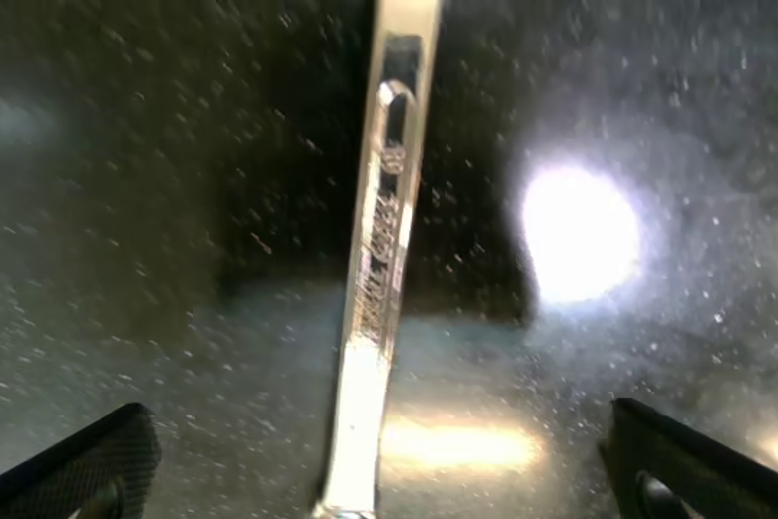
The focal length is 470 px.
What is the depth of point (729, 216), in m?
0.108
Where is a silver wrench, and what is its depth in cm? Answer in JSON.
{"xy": [381, 260], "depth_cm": 10.5}
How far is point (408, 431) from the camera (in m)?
0.135
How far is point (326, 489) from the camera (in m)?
0.137
